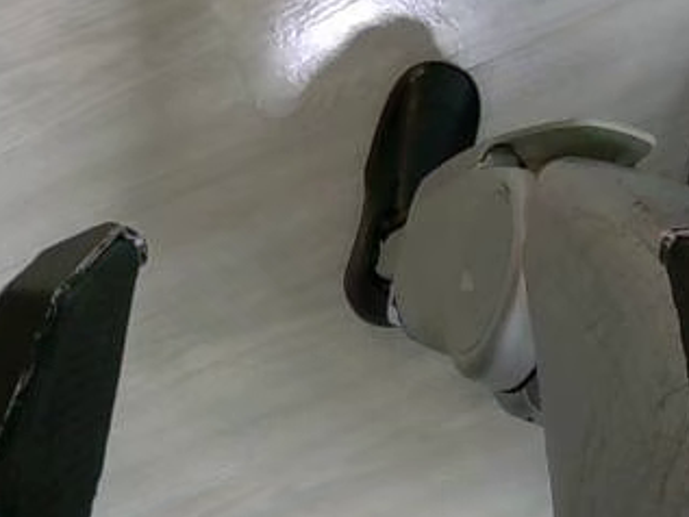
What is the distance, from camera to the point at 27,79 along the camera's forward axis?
61.2 cm

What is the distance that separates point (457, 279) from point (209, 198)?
13.65 inches

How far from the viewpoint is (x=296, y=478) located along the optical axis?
0.71 metres

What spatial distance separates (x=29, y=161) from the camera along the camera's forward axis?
630mm

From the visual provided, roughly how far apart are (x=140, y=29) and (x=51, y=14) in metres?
0.06

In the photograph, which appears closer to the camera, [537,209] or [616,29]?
[537,209]

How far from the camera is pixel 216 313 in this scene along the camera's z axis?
0.67 m

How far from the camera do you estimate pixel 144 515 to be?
717mm

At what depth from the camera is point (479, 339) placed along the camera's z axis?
0.30 metres

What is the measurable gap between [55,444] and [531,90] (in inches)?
23.17

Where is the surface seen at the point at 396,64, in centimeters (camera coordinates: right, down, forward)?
(3.7, -13.9, 62.0)

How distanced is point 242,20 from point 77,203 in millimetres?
179

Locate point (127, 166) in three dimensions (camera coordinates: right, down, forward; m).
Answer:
(-0.156, -0.068, 0.634)

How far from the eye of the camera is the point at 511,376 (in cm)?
30.3

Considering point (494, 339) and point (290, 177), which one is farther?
point (290, 177)

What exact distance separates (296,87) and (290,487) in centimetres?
31.4

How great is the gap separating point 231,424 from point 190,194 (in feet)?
0.60

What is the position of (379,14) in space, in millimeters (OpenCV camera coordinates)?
(25, -173, 608)

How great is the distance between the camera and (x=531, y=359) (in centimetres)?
28.7

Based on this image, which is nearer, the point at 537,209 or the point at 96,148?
the point at 537,209

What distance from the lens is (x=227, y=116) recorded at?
0.63 m
